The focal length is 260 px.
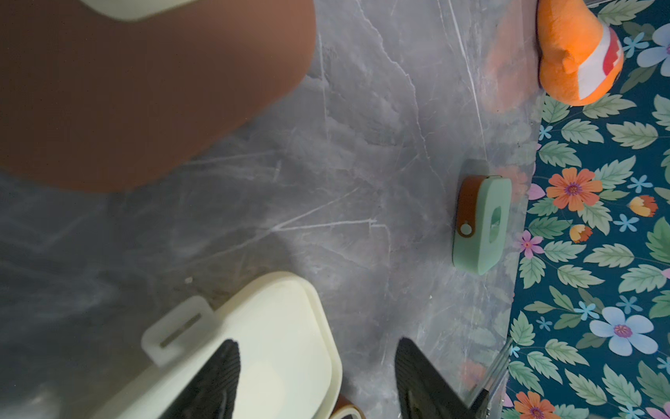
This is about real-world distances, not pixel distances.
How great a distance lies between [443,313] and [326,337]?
0.222 m

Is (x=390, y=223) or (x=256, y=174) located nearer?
(x=256, y=174)

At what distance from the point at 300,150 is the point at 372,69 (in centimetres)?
7.7

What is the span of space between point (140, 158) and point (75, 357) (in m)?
0.071

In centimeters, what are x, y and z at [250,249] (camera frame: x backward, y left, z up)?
(-12.6, 4.1, -1.8)

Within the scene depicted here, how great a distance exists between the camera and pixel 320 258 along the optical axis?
0.161 metres

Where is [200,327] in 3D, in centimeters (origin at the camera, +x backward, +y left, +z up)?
(-10.7, 5.6, -4.6)

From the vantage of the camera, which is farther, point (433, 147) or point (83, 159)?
point (433, 147)

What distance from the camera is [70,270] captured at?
0.264 feet

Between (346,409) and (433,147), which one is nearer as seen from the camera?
(346,409)

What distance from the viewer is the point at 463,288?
369mm

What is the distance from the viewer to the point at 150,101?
6.8 cm

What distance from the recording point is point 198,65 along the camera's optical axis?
0.243 ft

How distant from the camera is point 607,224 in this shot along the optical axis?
568 millimetres

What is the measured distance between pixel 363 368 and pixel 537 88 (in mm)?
577

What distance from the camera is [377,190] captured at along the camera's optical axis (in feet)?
0.634

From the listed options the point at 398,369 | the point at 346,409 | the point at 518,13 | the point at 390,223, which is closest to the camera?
the point at 398,369

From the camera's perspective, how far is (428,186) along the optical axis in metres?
0.251

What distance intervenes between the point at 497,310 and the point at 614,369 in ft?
0.933

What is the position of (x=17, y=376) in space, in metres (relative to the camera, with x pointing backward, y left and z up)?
(-0.076, 0.096, -0.047)

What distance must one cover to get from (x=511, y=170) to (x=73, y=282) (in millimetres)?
553

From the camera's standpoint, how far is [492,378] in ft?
1.871

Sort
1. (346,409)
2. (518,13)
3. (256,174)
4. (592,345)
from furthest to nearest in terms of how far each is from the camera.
1. (592,345)
2. (518,13)
3. (346,409)
4. (256,174)
